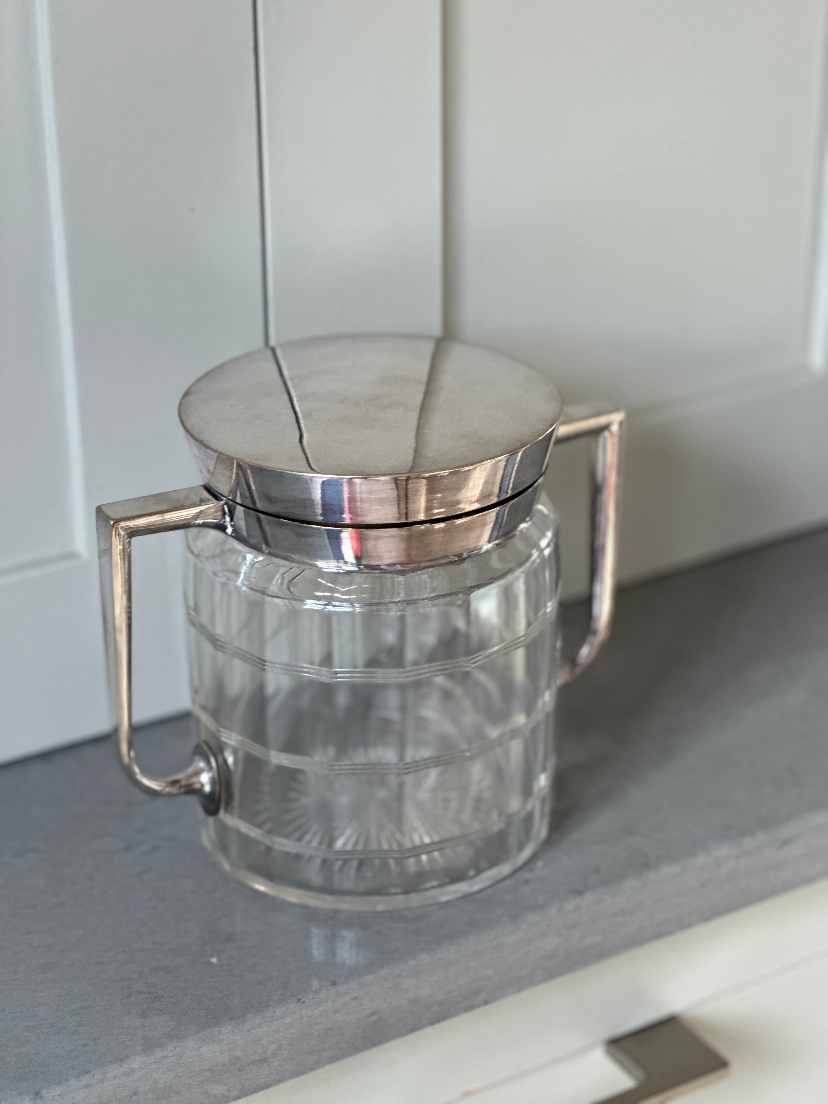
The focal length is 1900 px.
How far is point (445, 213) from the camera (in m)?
0.903
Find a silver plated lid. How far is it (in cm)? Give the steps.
Pixel: (371, 431)
Opposite edges: (186, 431), (557, 424)
Size in pixels = √((557 − 186)² + (431 − 424)²) = 371 px
Actual size ≈ 14.3 cm
Depth = focal length × actual size / size in pixels = 1900 × 14.3 / 371 = 73.2 cm
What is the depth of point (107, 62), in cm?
79.3
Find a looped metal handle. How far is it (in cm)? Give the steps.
Pixel: (120, 622)
Opposite edges: (138, 498), (162, 794)
Size in pixels = √((162 − 138)² + (794 − 498)²) = 297 px
Actual size ≈ 11.5 cm
Depth = focal length × actual size / size in pixels = 1900 × 11.5 / 297 = 73.6 cm
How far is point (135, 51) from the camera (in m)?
0.796
